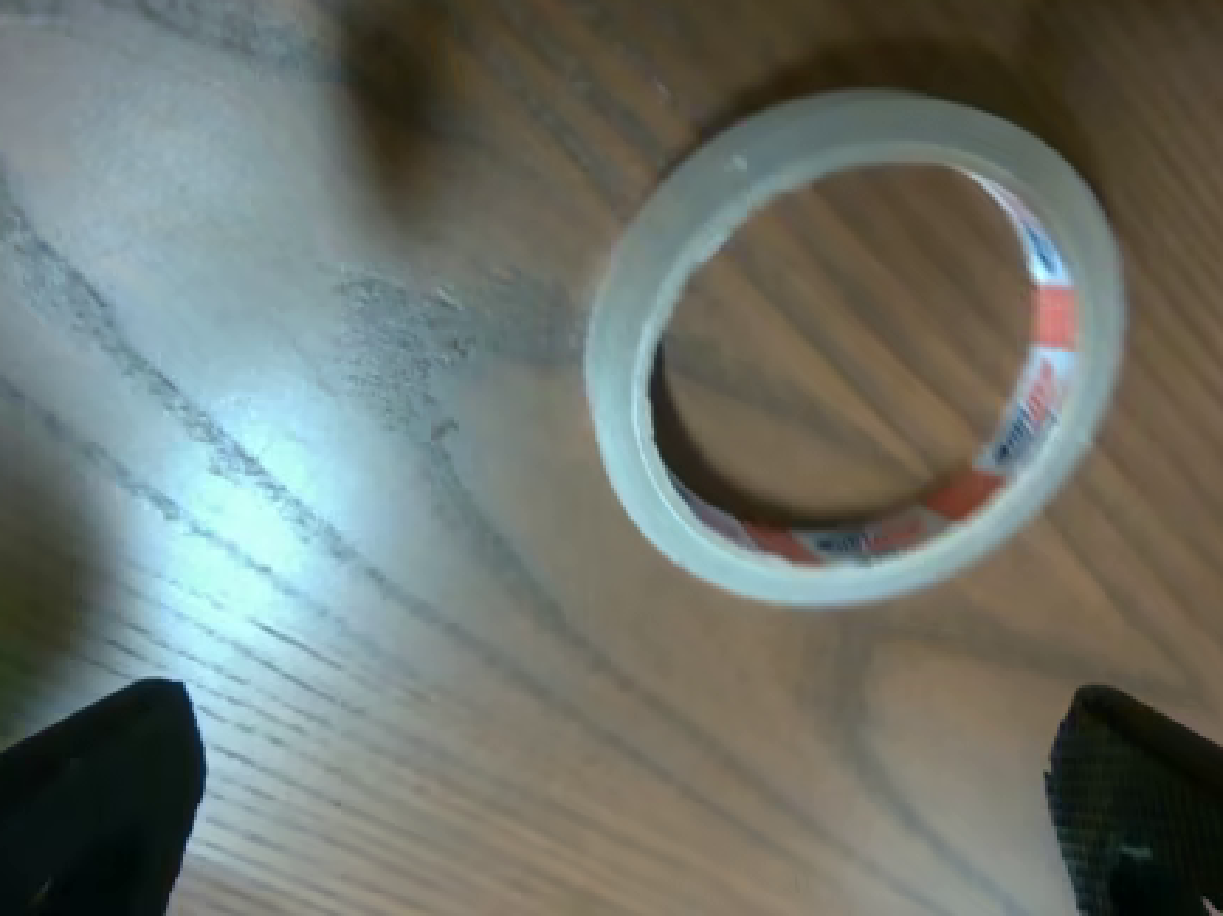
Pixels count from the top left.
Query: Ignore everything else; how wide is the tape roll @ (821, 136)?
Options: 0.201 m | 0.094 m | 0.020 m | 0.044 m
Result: 0.094 m
